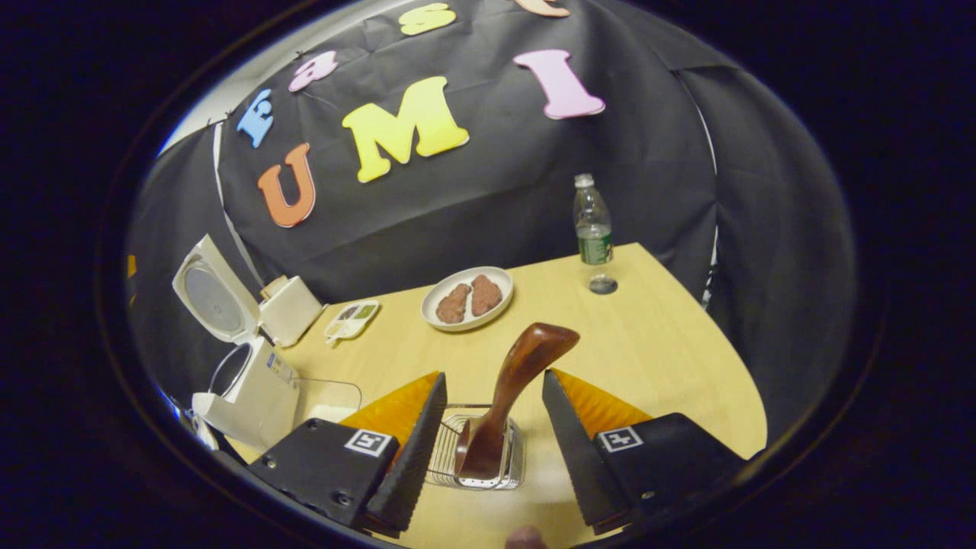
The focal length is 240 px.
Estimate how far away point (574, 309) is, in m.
0.39
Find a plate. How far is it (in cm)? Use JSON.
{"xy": [496, 273], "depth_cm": 54.2}
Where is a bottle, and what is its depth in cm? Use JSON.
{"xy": [591, 214], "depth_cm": 34.3}
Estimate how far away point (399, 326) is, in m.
0.50
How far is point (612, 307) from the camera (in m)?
0.36
